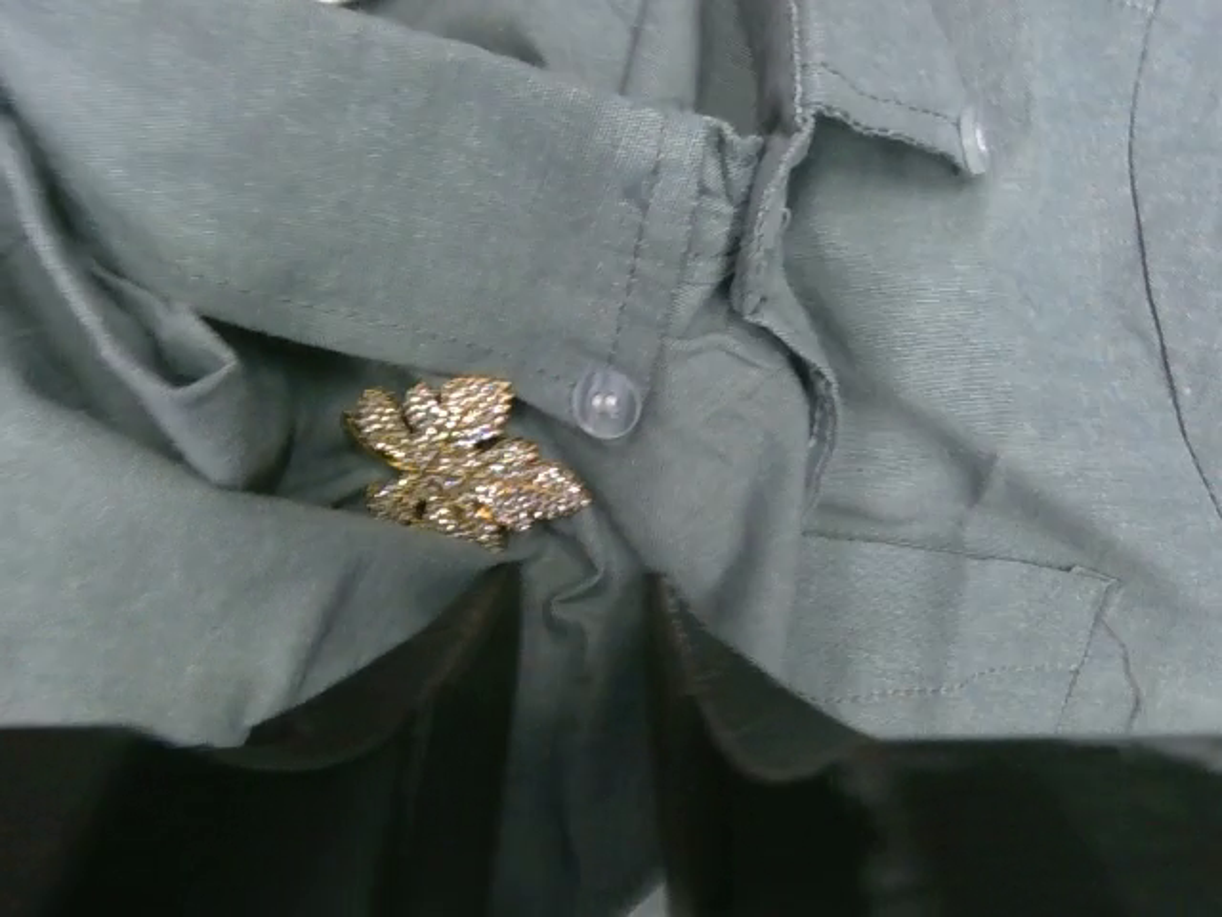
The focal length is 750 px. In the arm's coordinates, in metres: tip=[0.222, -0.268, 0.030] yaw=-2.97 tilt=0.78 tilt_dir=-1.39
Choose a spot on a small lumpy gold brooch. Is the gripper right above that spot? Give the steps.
Small lumpy gold brooch: at (478, 486)
Going straight down, the gripper lands at: (582, 587)
Error right in the image ≈ -0.019 m
Error up in the image ≈ 0.021 m
Image right, in the arm's axes = (cos(yaw), sin(yaw)) = (cos(-2.97), sin(-2.97)) = (-0.985, -0.171)
Image up, in the arm's axes = (-sin(yaw), cos(yaw)) = (0.171, -0.985)
Move = error right * image right + error up * image up = -0.019 * (-0.985, -0.171) + 0.021 * (0.171, -0.985) = (0.022, -0.017) m
Target = tip + move = (0.222, -0.268) + (0.022, -0.017) = (0.244, -0.285) m
Distance to move = sqrt(0.022^2 + (-0.017)^2) = 0.028 m
Lined up (within 0.02 m)? 0.028 >= 0.02, so no
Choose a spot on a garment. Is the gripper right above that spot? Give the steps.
Garment: at (888, 266)
Going straight down, the gripper lands at: (582, 587)
Error right in the image ≈ 0.060 m
Error up in the image ≈ 0.065 m
Image right, in the arm's axes = (cos(yaw), sin(yaw)) = (cos(-2.97), sin(-2.97)) = (-0.985, -0.171)
Image up, in the arm's axes = (-sin(yaw), cos(yaw)) = (0.171, -0.985)
Move = error right * image right + error up * image up = 0.060 * (-0.985, -0.171) + 0.065 * (0.171, -0.985) = (-0.048, -0.074) m
Target = tip + move = (0.222, -0.268) + (-0.048, -0.074) = (0.174, -0.342) m
Distance to move = sqrt((-0.048)^2 + (-0.074)^2) = 0.088 m
Lined up (within 0.02 m)? 0.088 >= 0.02, so no
